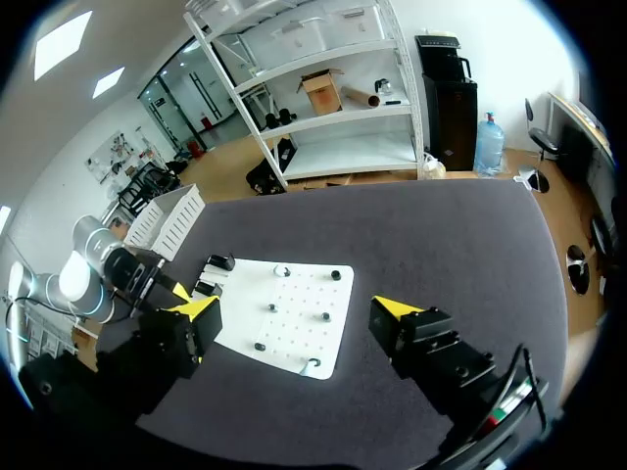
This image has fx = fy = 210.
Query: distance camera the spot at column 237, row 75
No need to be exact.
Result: 2.5 m.
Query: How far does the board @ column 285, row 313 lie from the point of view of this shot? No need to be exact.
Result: 0.3 m.
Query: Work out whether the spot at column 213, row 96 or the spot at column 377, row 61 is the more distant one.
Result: The spot at column 213, row 96.
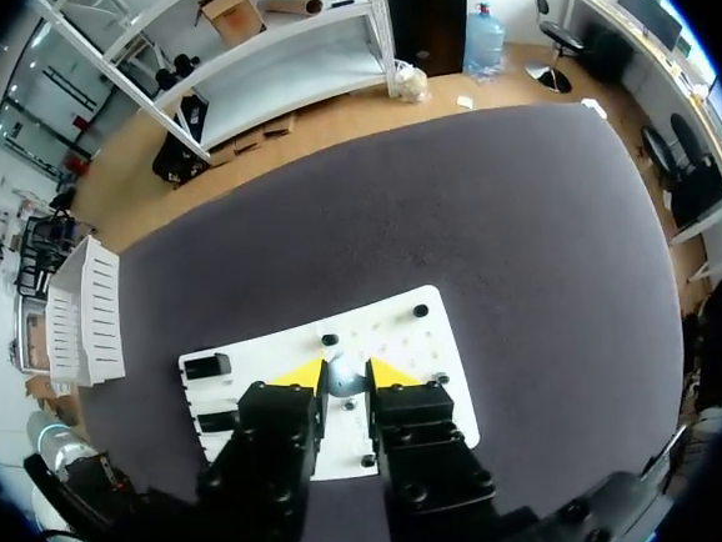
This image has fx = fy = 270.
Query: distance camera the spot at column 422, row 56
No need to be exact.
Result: 1.1 m.
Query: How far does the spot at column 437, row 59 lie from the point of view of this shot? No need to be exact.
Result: 1.1 m.
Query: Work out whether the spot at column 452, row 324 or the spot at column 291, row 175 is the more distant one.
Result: The spot at column 291, row 175.
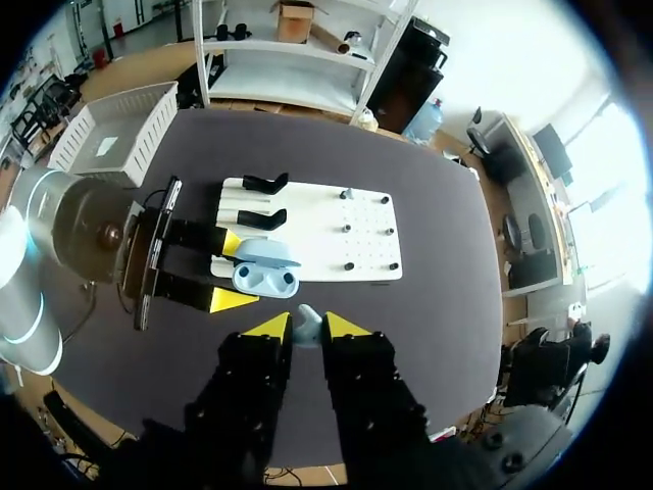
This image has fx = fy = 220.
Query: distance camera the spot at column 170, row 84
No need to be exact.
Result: 0.3 m.
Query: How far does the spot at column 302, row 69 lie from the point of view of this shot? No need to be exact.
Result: 1.4 m.
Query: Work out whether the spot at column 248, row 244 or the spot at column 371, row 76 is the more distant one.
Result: The spot at column 371, row 76.
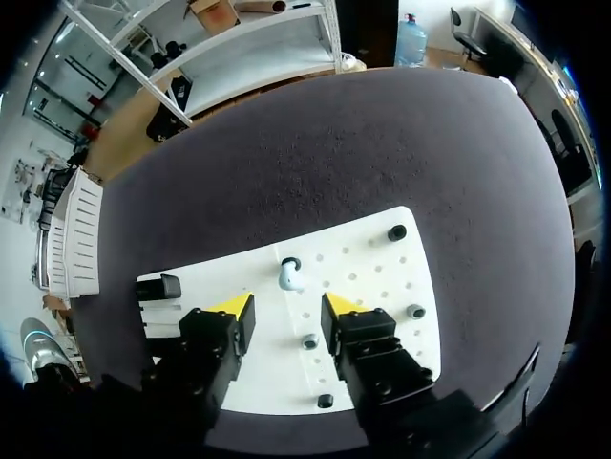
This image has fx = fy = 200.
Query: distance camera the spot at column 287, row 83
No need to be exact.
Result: 1.2 m.
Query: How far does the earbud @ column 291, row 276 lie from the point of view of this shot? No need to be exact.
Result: 0.1 m.
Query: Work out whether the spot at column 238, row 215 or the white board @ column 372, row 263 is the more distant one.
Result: The spot at column 238, row 215.
